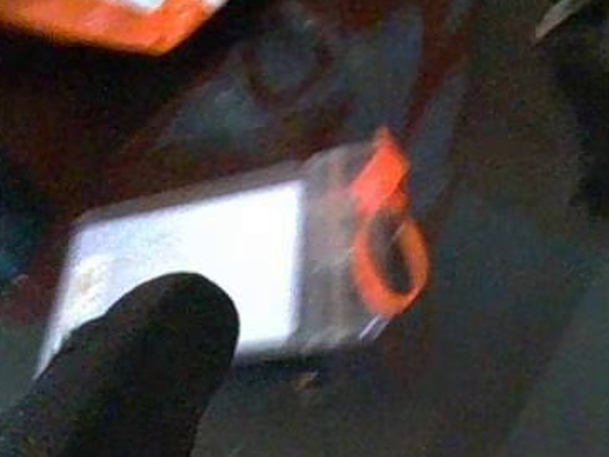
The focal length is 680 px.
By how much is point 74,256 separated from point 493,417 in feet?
0.461

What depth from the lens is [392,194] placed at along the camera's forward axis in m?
0.202

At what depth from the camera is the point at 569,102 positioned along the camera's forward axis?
217 millimetres

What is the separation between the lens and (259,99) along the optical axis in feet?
0.828

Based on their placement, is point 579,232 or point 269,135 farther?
point 269,135

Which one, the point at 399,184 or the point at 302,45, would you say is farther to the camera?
the point at 302,45

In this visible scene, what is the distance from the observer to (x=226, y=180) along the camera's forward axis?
0.726 ft

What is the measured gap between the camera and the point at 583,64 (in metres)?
0.223

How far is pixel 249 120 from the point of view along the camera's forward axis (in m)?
0.247

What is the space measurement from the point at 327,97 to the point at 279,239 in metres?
0.068

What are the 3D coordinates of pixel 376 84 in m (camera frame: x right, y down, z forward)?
(0.025, -0.051, 0.241)

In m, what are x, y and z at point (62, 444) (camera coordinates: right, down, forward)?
(-0.022, 0.020, 0.064)

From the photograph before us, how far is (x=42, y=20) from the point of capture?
25.2 cm

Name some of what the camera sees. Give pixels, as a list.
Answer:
- orange ring [414,259]

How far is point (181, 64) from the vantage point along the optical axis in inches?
10.76

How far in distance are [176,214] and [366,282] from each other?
0.069 meters

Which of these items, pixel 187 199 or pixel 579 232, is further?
pixel 187 199

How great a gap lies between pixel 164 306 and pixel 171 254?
12.8 cm
